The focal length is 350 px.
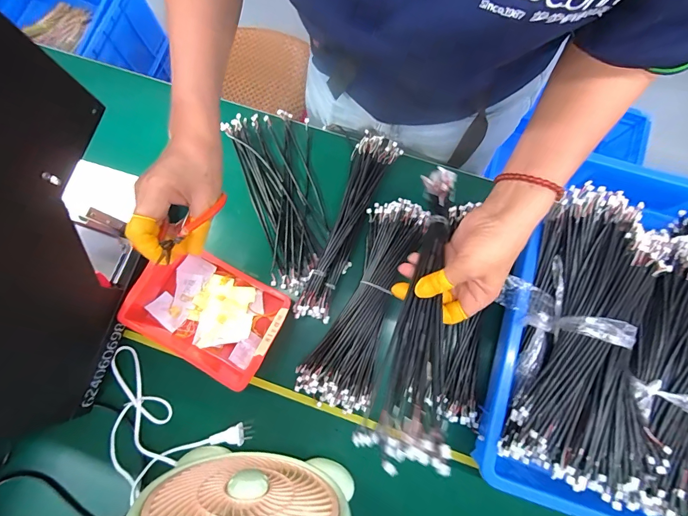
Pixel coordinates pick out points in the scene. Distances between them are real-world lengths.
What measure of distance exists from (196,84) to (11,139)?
0.519 feet

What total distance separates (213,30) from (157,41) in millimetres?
1095

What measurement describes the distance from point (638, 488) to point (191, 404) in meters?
0.528

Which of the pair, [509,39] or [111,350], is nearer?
[509,39]

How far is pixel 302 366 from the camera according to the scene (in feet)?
1.589

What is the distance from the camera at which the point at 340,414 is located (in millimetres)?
487

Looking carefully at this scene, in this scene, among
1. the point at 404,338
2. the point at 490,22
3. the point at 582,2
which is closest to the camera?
the point at 582,2

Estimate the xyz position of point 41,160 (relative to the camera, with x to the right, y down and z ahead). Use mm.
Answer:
(-285, -92, 320)

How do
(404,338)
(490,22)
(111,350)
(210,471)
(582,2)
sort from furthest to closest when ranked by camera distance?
(111,350) → (210,471) → (404,338) → (490,22) → (582,2)

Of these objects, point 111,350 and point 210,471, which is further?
point 111,350

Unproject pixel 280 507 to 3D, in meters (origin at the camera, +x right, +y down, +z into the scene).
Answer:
(-0.061, 0.237, 0.338)

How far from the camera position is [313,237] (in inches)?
20.40

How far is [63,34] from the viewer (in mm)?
1004

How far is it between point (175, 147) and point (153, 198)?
5.8cm

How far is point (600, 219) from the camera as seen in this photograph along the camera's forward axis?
0.416 m

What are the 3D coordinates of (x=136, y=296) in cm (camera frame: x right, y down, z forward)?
(-27.4, 5.1, 45.6)

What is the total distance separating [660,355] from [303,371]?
0.428 m

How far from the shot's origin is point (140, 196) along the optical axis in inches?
10.91

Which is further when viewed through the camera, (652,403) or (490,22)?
(652,403)

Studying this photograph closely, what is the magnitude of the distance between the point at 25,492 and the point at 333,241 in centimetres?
52.5

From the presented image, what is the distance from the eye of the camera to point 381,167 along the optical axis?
526 mm

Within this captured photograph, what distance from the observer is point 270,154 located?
54.9 centimetres

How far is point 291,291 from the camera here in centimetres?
50.8
